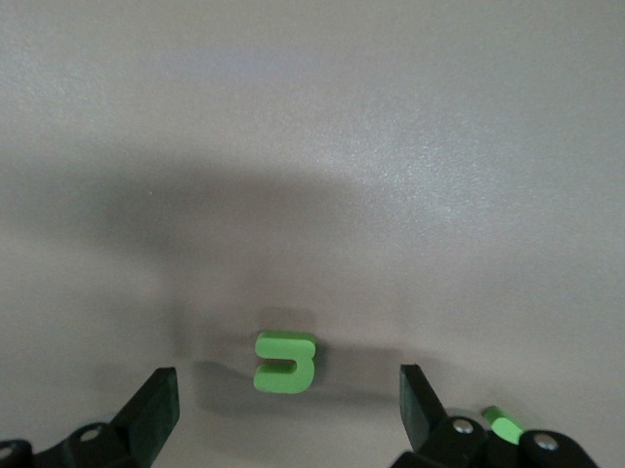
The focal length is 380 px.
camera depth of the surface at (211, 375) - 0.157 meters
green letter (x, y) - (304, 369)
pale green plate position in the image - pale green plate not visible
